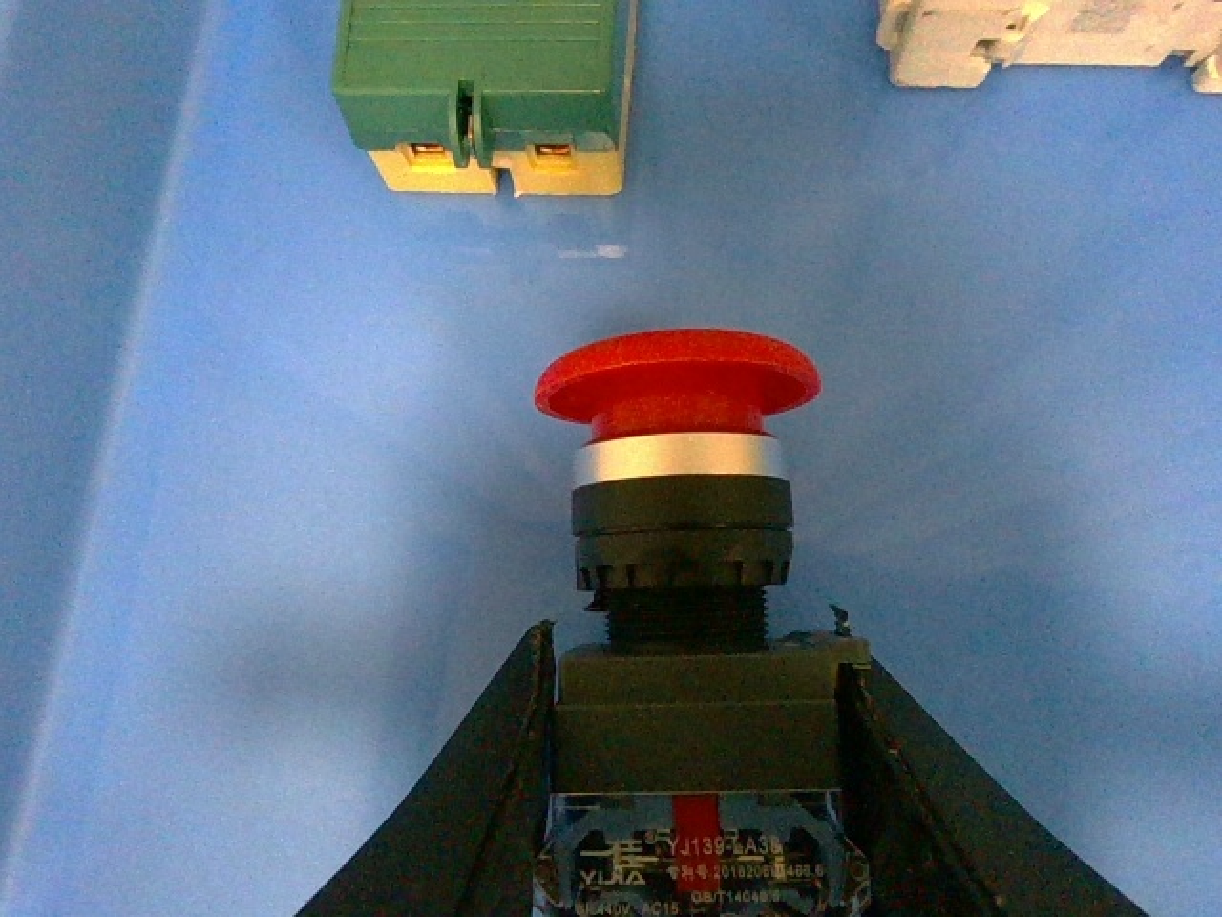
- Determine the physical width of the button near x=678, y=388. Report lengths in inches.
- roughly 0.4 inches
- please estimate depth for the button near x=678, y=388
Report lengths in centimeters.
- 9.0 centimeters from the camera.
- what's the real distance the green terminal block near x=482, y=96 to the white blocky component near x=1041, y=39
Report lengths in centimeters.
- It's about 9.1 centimeters.
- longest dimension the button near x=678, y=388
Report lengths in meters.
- Approximately 0.034 meters.
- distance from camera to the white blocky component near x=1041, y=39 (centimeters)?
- 12.2 centimeters or so.
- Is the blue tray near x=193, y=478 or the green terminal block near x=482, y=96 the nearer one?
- The green terminal block is nearer.
